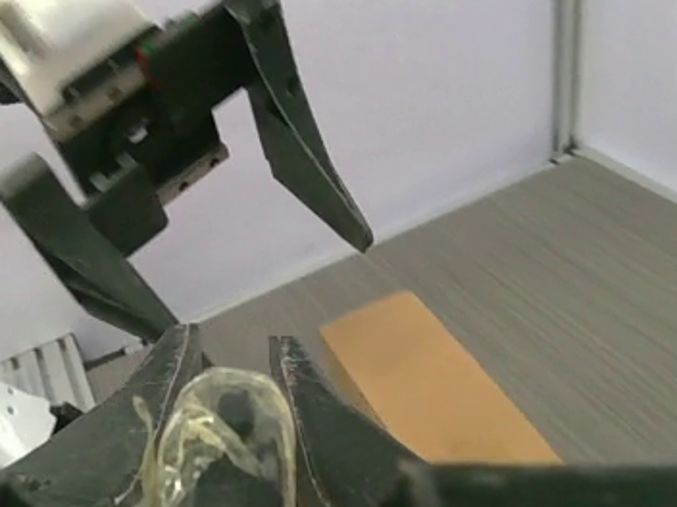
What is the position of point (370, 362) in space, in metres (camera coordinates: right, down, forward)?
(0.017, 0.060, 0.424)

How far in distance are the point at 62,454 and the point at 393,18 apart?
33.82 inches

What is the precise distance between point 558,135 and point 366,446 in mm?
1059

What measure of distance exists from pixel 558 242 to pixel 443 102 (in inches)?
9.03

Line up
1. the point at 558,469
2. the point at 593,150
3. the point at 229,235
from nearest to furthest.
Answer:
the point at 558,469, the point at 229,235, the point at 593,150

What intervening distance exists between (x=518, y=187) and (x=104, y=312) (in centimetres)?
76.2

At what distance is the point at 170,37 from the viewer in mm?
289

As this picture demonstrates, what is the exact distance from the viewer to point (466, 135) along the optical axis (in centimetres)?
102.4

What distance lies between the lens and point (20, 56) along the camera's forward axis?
0.256m

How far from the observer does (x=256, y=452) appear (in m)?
0.087

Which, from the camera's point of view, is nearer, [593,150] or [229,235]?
[229,235]

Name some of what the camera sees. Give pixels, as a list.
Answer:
- clear scrap (214,423)

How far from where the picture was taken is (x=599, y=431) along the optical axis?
0.687 meters

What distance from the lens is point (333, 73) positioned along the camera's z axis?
88.4 centimetres

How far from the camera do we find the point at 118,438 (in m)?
0.087

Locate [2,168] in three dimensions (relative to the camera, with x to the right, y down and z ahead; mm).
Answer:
(-351, -90, 752)

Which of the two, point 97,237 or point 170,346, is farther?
point 97,237

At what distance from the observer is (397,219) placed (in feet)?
3.424
